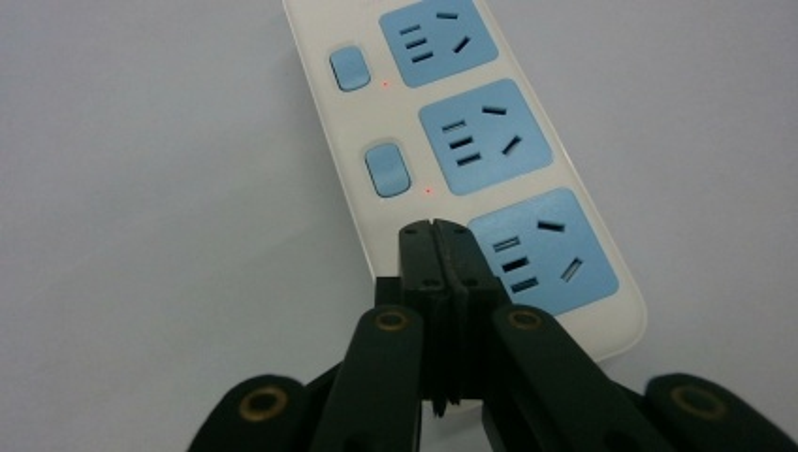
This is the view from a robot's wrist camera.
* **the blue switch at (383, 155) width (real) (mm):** 11
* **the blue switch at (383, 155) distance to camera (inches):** 5.2
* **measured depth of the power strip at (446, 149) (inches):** 5.2
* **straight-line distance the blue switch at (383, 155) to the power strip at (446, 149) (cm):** 2.1
